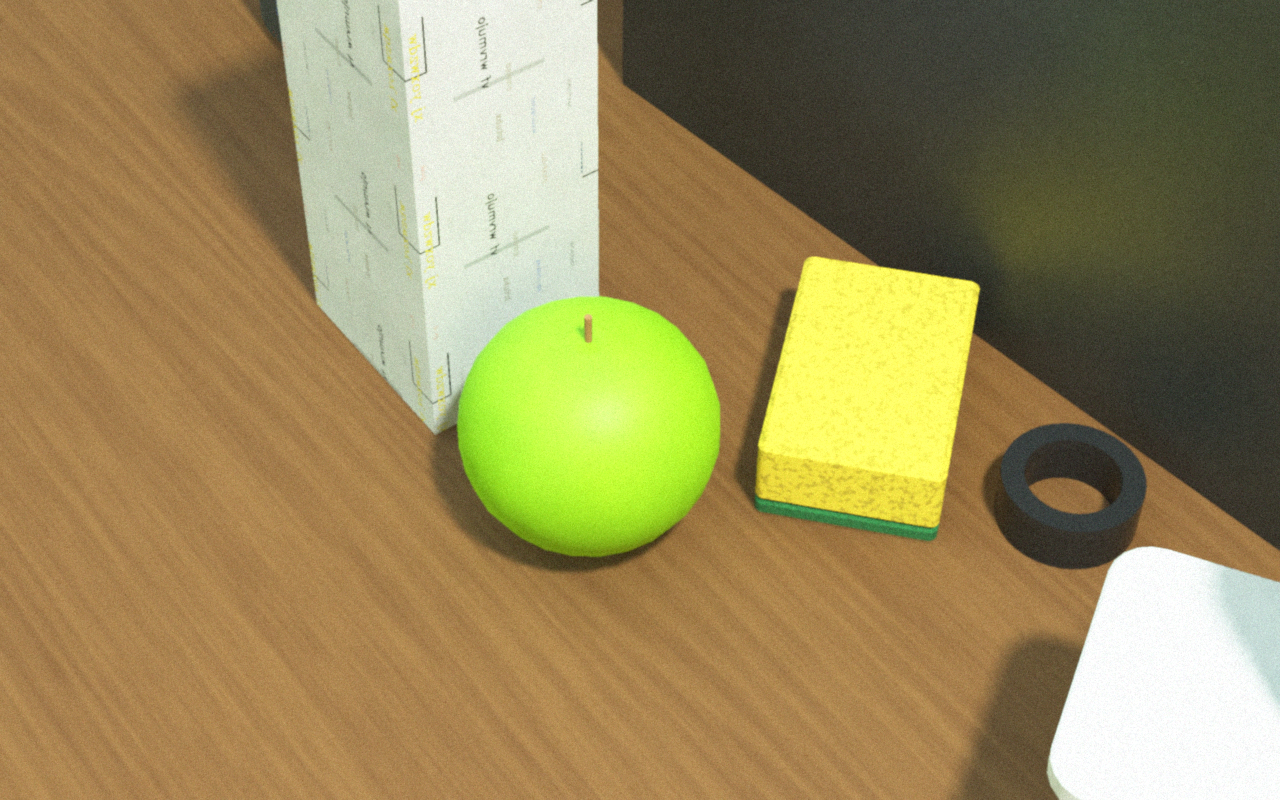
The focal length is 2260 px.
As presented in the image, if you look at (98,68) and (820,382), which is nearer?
(820,382)

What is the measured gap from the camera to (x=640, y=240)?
2.755 ft

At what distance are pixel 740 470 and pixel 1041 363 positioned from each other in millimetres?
115

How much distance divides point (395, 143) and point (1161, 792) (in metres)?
0.29

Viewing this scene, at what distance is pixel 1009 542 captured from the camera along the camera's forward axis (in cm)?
74.1

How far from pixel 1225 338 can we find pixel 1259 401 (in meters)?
0.02

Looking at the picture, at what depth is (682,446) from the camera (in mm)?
694

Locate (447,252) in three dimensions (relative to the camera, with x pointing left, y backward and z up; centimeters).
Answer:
(6.1, -71.7, 4.7)

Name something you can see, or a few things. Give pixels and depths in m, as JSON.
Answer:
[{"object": "sponge", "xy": [866, 399], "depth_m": 0.740}]

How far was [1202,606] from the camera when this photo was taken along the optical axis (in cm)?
61.1

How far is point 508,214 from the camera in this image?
724 millimetres

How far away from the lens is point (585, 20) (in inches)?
27.19

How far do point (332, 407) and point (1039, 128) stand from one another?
0.26 metres

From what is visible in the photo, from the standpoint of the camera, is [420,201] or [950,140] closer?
[420,201]

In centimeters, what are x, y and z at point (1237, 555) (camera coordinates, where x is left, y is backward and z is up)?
(-19.5, -73.9, -5.1)

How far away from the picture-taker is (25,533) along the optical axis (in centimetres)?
74.1

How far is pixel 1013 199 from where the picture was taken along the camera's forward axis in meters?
0.75

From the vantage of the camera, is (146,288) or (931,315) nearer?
(931,315)
